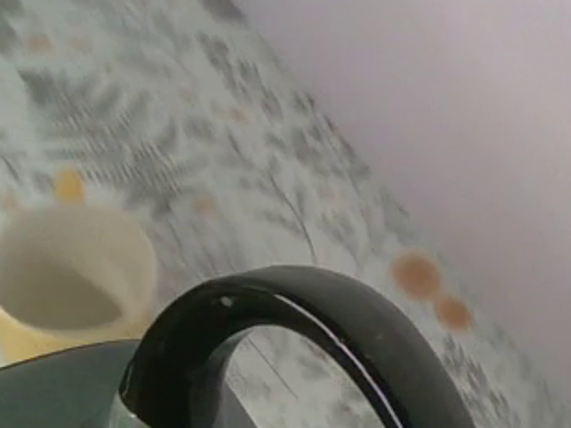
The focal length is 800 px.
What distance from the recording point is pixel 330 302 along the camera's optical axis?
8.6 centimetres

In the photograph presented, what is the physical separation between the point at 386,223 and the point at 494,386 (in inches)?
6.04

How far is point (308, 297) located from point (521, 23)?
1.426ft

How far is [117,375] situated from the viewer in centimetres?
10.9

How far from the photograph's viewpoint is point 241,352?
0.53m

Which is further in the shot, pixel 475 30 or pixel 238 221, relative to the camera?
pixel 238 221

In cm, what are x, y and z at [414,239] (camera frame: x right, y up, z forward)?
(10.2, -2.0, 62.2)

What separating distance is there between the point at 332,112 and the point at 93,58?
0.612 feet

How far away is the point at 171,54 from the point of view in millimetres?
684

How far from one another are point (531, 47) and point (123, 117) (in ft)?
1.01

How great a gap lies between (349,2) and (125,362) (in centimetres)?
53.5

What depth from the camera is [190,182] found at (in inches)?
24.04

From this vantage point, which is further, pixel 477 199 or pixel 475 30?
pixel 477 199

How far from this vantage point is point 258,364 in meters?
0.53

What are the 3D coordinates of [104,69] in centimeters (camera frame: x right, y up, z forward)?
(-13.2, 11.0, 65.8)

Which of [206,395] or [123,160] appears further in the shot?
[123,160]

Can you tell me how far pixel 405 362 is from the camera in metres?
0.08

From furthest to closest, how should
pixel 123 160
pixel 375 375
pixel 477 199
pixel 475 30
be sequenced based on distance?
pixel 123 160 > pixel 477 199 > pixel 475 30 > pixel 375 375

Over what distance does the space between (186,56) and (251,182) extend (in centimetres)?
13.4

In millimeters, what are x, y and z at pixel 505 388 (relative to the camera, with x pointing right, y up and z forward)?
(158, -127, 557)

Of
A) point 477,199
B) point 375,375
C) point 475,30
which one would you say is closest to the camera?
point 375,375

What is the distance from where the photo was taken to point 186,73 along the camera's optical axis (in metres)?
0.68

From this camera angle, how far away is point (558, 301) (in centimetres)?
53.0
